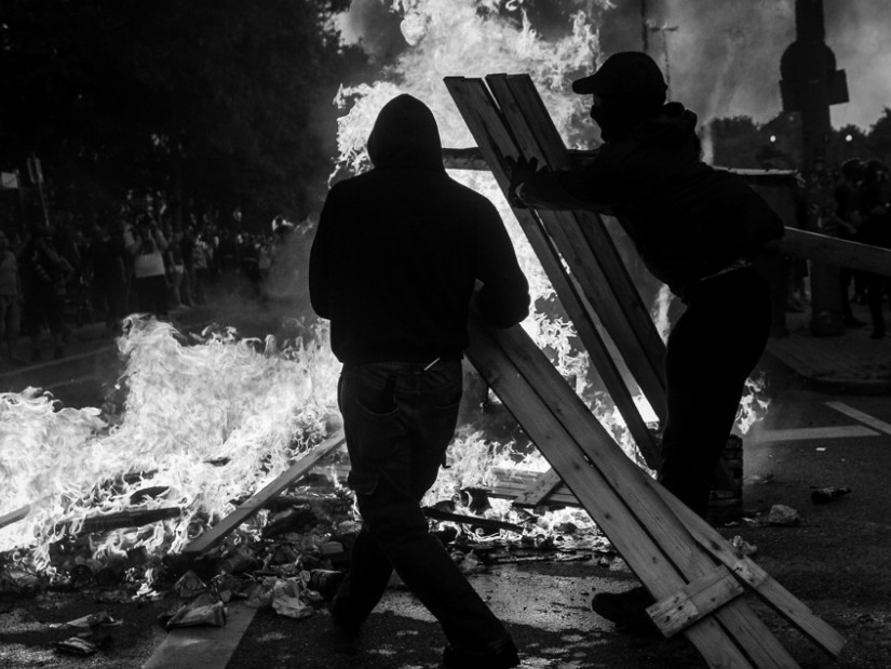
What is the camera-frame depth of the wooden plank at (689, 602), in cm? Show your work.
Opposite edges: (655, 626), (735, 577)
True size across the line of sight ≈ 30.7 cm
Apparent size = √((735 − 655)² + (626 − 577)²) = 94 px
Focal length ≈ 1120 px
Depth = focal length × true size ÷ apparent size = 1120 × 30.7 ÷ 94 = 365.8 cm
